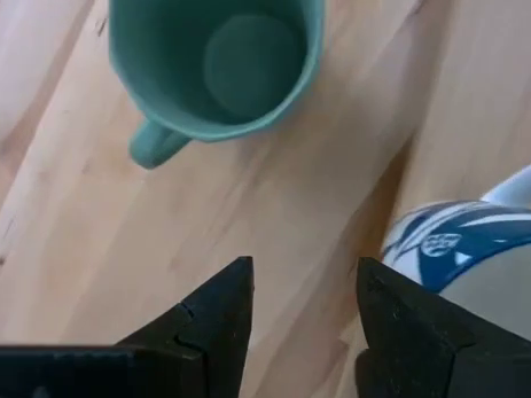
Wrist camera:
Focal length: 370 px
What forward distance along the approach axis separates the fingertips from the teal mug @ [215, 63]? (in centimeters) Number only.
15.6
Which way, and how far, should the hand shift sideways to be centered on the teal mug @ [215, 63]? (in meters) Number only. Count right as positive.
-0.050
